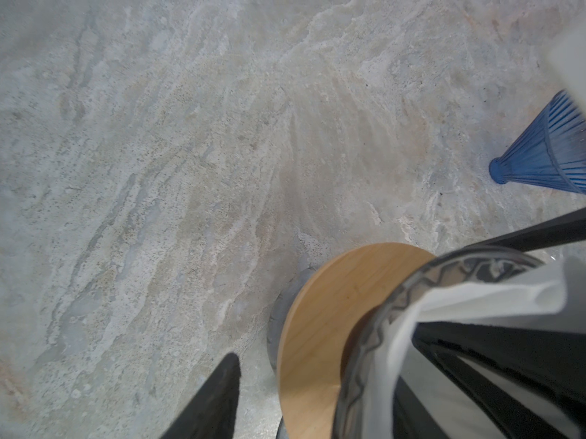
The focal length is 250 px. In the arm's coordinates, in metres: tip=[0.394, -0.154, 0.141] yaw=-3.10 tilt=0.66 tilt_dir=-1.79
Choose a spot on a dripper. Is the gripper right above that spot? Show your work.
Dripper: at (320, 323)
Where the gripper would land: (293, 349)
Offset right in the picture ≈ 0.013 m
Offset up in the picture ≈ 0.009 m
Picture right, in the arm's axes = (cos(yaw), sin(yaw)) = (cos(-3.10), sin(-3.10)) = (-0.999, -0.042)
Picture up, in the arm's axes = (-sin(yaw), cos(yaw)) = (0.042, -0.999)
Move = offset right × picture right + offset up × picture up = 0.013 × (-0.999, -0.042) + 0.009 × (0.042, -0.999) = (-0.013, -0.010) m
Target = tip + move = (0.394, -0.154) + (-0.013, -0.010) = (0.381, -0.164) m
Length of the move = √((-0.013)² + (-0.010)²) = 0.016 m
Lined up (within 0.02 m)? 0.016 < 0.02, so yes
